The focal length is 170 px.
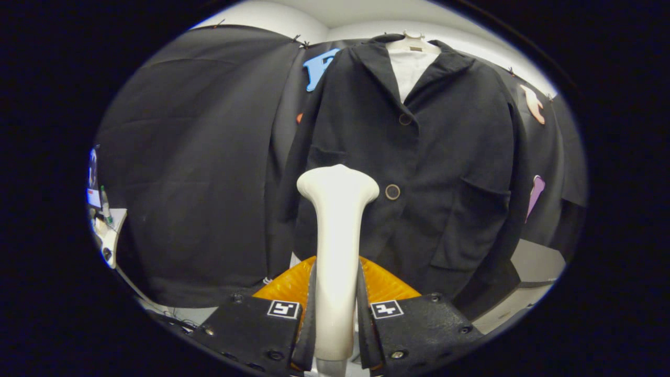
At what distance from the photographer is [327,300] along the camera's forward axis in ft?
0.29

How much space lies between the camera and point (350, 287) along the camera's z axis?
0.317 feet

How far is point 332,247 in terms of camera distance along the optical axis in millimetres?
115

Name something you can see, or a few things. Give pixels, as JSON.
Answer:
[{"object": "black jacket", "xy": [429, 172]}, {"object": "garment steamer", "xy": [337, 230]}]

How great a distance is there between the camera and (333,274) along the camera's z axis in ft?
0.33

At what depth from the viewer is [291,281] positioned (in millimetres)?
92
